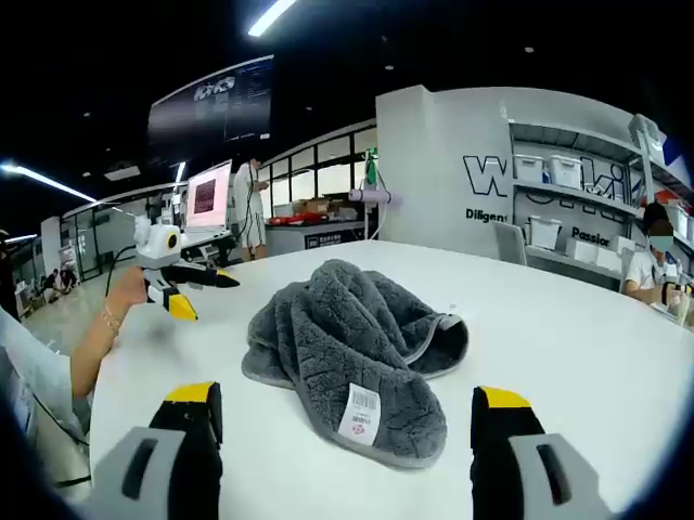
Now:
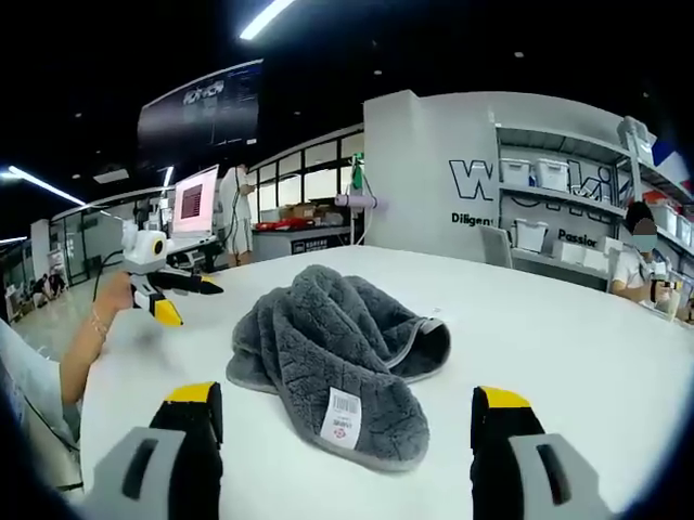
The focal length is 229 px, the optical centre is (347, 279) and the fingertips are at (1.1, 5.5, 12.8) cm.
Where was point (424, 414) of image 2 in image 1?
[443, 411]
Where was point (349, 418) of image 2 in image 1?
[368, 414]
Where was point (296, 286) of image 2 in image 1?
[316, 280]
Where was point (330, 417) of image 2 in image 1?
[349, 413]
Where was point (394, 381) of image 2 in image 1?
[413, 378]
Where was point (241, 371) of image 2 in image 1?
[257, 365]
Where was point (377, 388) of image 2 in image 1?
[397, 384]
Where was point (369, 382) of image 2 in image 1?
[388, 378]
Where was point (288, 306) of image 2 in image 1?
[307, 300]
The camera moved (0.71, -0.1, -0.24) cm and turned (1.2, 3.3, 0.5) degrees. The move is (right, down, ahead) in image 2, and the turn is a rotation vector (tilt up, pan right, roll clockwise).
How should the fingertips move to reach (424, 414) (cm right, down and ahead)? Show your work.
In image 1: (443, 411)
Lens distortion: too large to triangulate
Estimated depth ≈ 17.2 cm
Right of the camera ≈ 6.9 cm
Down from the camera ≈ 12.3 cm
From the fingertips = (right, down, depth) - fingertips = (6.9, 12.3, 17.2) - (1.1, 5.5, 12.8) = (5.8, 6.8, 4.4) cm
If I closed now, would that point be between the fingertips? no
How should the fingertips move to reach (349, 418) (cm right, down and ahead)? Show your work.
In image 1: (368, 414)
Lens distortion: too large to triangulate
Estimated depth ≈ 16.8 cm
Right of the camera ≈ 0.2 cm
Down from the camera ≈ 11.8 cm
From the fingertips = (right, down, depth) - fingertips = (0.2, 11.8, 16.8) - (1.1, 5.5, 12.8) = (-0.9, 6.3, 4.0) cm
If I closed now, would that point be between the fingertips? no
